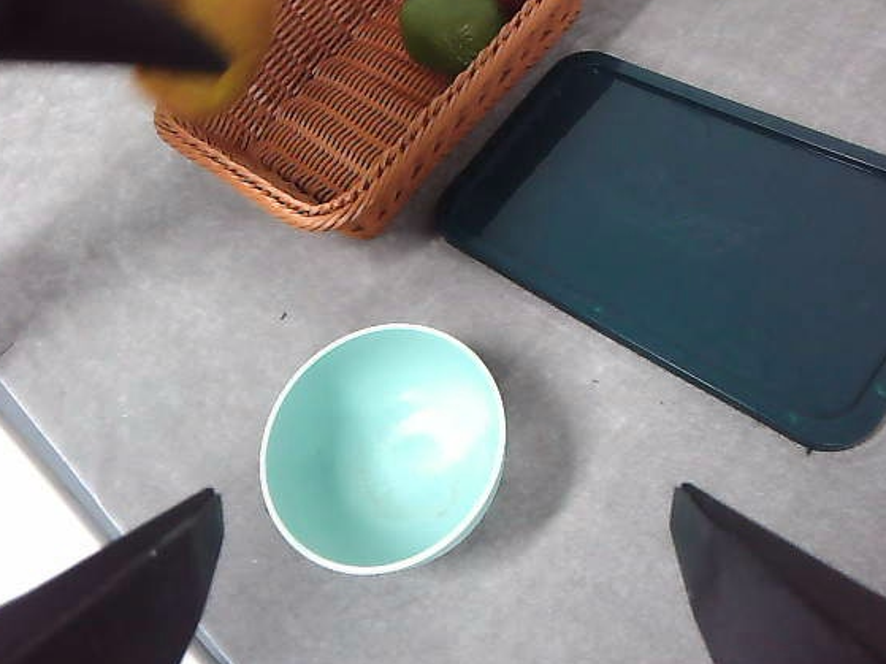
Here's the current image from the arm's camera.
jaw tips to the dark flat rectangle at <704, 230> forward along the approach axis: 0.285 m
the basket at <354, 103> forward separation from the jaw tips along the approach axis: 0.426 m
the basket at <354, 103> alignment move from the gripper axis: left 0.065 m, then up 0.044 m
